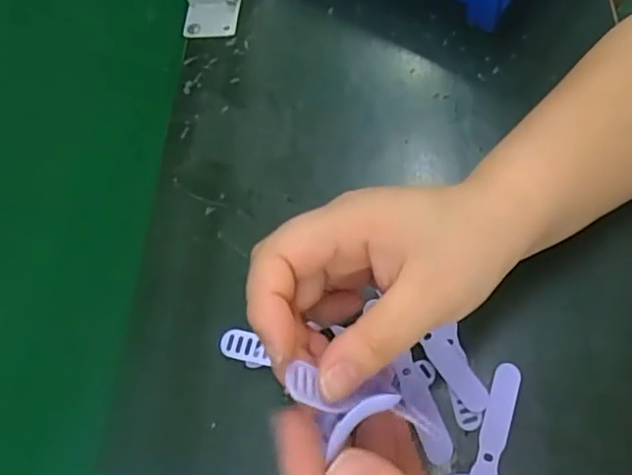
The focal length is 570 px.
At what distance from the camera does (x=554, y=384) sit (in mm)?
319

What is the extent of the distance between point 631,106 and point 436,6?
186 millimetres

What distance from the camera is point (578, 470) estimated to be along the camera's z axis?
308 millimetres

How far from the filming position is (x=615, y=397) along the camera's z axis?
307 millimetres

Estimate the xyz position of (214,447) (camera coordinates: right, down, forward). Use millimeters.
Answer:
(-49, 107, 341)

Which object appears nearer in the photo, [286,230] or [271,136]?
[286,230]

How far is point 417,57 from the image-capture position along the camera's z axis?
408 mm

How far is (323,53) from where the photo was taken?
42.5cm

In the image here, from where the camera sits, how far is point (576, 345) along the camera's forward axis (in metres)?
0.324

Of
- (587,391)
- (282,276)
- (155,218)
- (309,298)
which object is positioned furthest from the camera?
(155,218)

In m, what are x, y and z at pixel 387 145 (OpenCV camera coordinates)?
(0.050, -0.065, 0.389)

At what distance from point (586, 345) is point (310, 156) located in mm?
213

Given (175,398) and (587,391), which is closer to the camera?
(587,391)

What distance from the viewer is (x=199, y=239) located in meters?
0.381

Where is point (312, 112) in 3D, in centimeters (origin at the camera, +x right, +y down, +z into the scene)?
(-0.1, -9.0, 40.9)

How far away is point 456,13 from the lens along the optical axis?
1.346 ft

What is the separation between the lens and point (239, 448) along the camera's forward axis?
342mm

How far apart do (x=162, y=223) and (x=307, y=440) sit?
207 mm

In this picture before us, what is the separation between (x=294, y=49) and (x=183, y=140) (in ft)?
0.340

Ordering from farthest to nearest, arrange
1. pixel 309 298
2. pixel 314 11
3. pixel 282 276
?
pixel 314 11 → pixel 309 298 → pixel 282 276

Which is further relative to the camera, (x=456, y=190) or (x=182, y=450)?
(x=182, y=450)

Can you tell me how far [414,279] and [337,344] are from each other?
39mm

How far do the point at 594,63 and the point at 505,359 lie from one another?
0.184m
